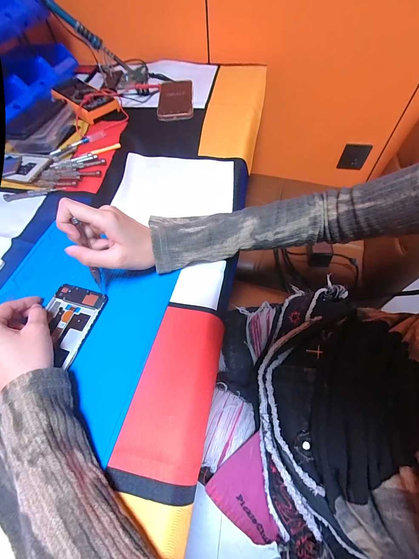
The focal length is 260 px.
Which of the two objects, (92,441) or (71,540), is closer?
(71,540)

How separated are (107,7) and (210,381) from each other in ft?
4.68

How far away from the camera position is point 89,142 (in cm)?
52.9

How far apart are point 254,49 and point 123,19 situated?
678 millimetres

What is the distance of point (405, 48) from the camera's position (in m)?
0.59

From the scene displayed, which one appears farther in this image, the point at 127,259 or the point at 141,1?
the point at 141,1

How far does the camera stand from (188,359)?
283mm

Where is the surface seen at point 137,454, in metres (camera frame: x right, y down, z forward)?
(-0.066, 0.158, 0.234)

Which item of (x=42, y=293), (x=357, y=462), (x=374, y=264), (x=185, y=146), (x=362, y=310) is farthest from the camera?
(x=374, y=264)

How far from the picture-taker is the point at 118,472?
231 millimetres

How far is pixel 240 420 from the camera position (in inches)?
15.51

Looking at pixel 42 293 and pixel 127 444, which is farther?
pixel 42 293

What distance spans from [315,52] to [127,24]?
86.5cm

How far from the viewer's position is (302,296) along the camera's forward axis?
47.1 centimetres

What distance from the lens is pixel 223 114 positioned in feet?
1.98

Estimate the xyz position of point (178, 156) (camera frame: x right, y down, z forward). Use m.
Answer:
(-0.060, -0.233, 0.478)

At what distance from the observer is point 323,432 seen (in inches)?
11.80

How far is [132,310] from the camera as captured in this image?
0.32 meters

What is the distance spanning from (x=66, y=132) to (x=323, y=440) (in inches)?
28.27

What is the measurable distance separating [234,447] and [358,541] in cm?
15.7

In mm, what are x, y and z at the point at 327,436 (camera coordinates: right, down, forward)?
(134, 178, 296)

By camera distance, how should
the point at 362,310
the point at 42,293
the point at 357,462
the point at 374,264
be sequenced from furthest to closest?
1. the point at 374,264
2. the point at 362,310
3. the point at 42,293
4. the point at 357,462

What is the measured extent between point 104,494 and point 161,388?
3.55 inches
